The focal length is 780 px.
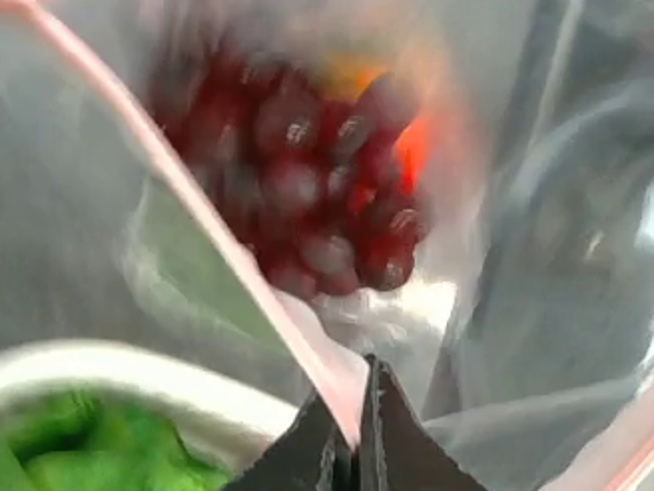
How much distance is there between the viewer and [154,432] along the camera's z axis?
0.29 m

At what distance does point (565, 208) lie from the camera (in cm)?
44.5

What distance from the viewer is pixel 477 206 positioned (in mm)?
438

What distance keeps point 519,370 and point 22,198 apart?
0.27 m

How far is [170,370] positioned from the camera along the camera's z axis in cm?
29.1

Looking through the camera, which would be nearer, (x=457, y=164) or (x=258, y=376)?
(x=258, y=376)

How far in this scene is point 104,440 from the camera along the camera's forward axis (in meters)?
0.28

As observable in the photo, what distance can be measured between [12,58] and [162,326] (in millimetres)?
140

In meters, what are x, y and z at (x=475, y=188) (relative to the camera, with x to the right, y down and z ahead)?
(0.084, -0.032, 0.438)

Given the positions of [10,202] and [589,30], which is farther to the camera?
[589,30]

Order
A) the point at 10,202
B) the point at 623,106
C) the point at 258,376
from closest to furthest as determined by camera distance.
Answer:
the point at 10,202 < the point at 258,376 < the point at 623,106

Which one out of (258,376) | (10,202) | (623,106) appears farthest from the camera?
(623,106)

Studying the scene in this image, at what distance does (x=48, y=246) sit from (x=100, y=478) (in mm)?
131

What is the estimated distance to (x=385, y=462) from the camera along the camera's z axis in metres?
0.09

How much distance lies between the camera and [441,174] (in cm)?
43.1

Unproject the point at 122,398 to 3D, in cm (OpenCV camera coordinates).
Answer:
(-7.7, 5.7, 29.5)

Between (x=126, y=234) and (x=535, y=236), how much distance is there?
224mm

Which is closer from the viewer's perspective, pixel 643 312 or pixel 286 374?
pixel 286 374

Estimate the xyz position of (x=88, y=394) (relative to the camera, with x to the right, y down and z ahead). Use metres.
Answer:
(-0.088, 0.055, 0.290)

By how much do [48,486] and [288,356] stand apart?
0.15 m

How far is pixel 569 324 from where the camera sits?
444 millimetres

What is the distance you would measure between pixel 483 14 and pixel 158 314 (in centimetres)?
24.2

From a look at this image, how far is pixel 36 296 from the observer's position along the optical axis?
0.36 metres
